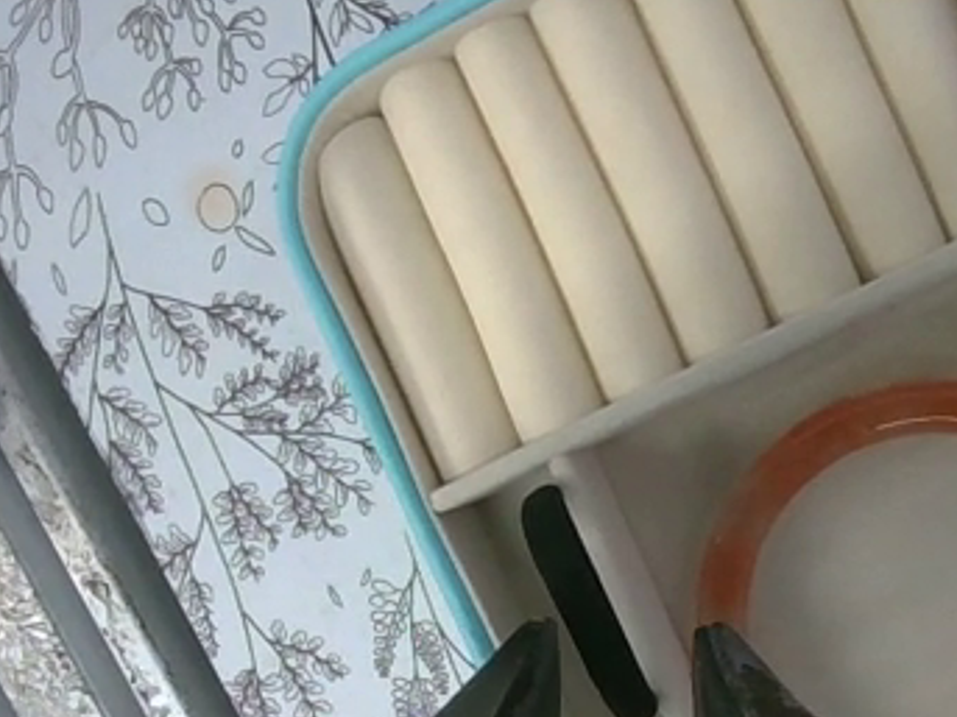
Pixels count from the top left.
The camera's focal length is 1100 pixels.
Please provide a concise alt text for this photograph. A teal-rimmed compartmented box holds a row of cream padded rolls, a dark elongated object and an orange-red ring.
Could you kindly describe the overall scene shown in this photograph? An open container with several compartments is seen from above, lying at an angle on a light surface printed with botanical drawings. One section is filled with parallel cream rolls, while other sections hold a slim dark object and an orange-red circular band. Dark gripper tips are visible at the lower edge, and grey bars appear at the left.
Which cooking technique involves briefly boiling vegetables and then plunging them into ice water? Blanching
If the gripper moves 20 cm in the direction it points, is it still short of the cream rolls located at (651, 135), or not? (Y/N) N.
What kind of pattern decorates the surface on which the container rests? The pale surface bears dark line drawings of leafy sprigs and branches.
